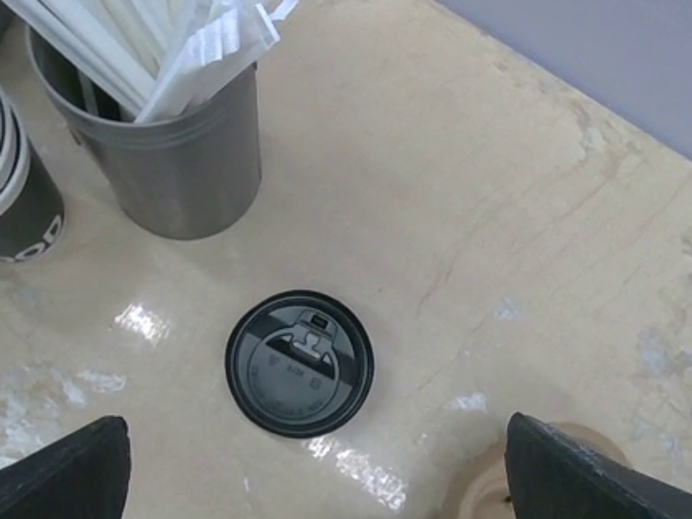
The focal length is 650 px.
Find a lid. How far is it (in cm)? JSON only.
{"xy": [300, 366], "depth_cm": 41.5}
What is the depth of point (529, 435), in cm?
13.2
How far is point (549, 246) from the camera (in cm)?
46.5
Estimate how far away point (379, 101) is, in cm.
47.6
